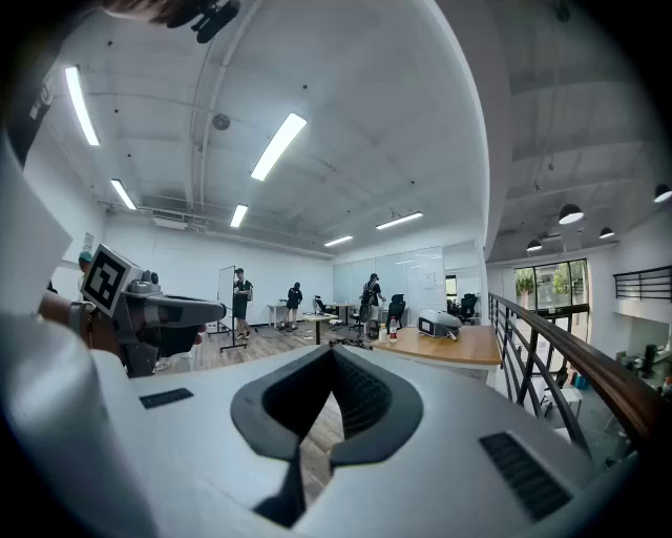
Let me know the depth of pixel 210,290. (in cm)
The depth is 406.5 centimetres.
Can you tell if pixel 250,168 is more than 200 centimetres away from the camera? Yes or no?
Yes.
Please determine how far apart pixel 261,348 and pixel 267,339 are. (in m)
Roughly 0.643 metres in a straight line.
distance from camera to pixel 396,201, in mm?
3989 millimetres from the camera.
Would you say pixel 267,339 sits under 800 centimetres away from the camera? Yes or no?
Yes.
